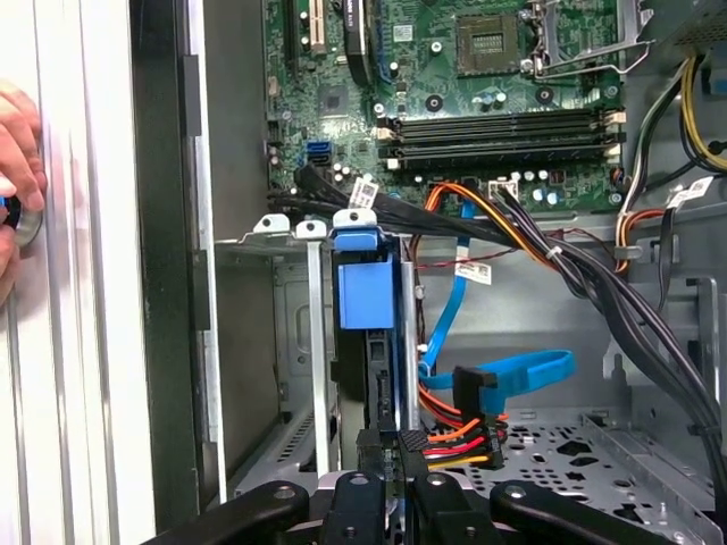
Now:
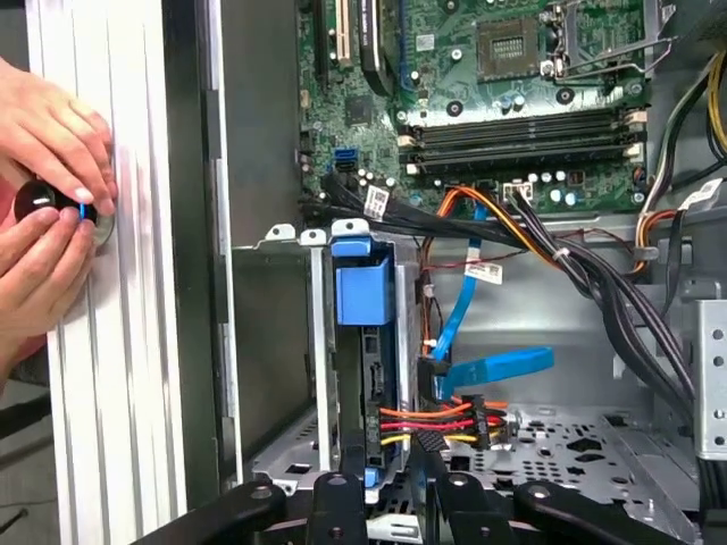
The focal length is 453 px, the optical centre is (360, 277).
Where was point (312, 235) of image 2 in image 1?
[310, 227]
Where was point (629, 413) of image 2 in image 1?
[607, 413]
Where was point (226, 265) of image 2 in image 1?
[207, 261]
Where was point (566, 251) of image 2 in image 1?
[559, 250]
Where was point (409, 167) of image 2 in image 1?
[390, 161]
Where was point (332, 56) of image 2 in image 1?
[304, 41]
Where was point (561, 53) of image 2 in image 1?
[541, 52]
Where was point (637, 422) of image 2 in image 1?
[616, 422]
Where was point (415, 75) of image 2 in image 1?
[394, 66]
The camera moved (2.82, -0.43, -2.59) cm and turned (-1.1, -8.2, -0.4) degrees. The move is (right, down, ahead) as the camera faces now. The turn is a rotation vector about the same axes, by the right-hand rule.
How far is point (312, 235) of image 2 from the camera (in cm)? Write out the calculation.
Match in image 1: (310, 227)
Lens distortion: small
Without the rotation = (310, 227) rotated by (1.1, 8.2, 0.4) degrees = (375, 218)
Shift in x = 375 - 312 = 63 px
Pixels from centre = 375 - 360 = 15 px
Depth = (focal length * move right - pixels from centre * move ahead) / shift = (453 * 2.82 - 15 * (-2.59)) / 63 = (1277.46 - (-38.85)) / 63 = 1316.31 / 63 = 20.9 cm
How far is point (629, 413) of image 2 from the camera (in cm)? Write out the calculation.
Match in image 1: (607, 413)
Lens distortion: small
Without the rotation = (607, 413) rotated by (1.1, 8.2, 0.4) degrees = (696, 418)
Shift in x = 696 - 629 = 67 px
Pixels from centre = 696 - 360 = 336 px
Depth = (focal length * move right - pixels from centre * move ahead) / shift = (453 * 2.82 - 336 * (-2.59)) / 67 = (1277.46 - (-870.24)) / 67 = 2147.7 / 67 = 32.1 cm
